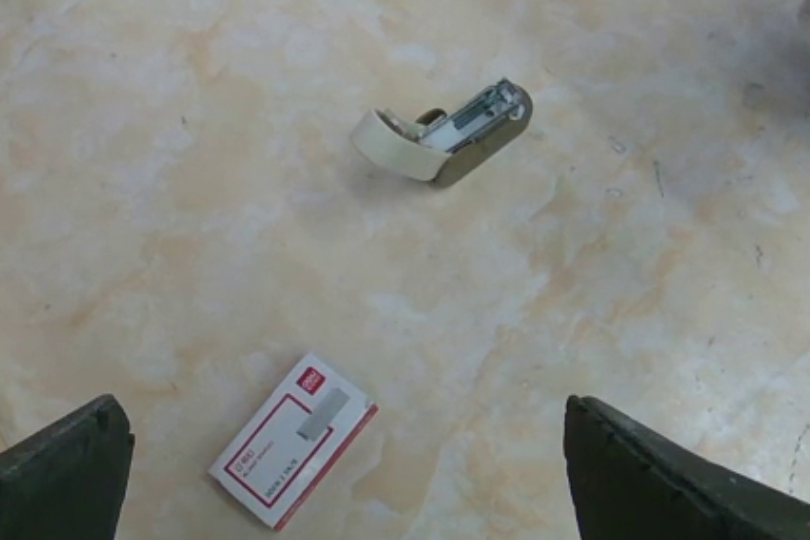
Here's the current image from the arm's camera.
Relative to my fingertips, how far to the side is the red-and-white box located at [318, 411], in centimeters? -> left 1.2 centimeters
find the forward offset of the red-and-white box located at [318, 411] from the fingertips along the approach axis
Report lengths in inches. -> 3.7 inches
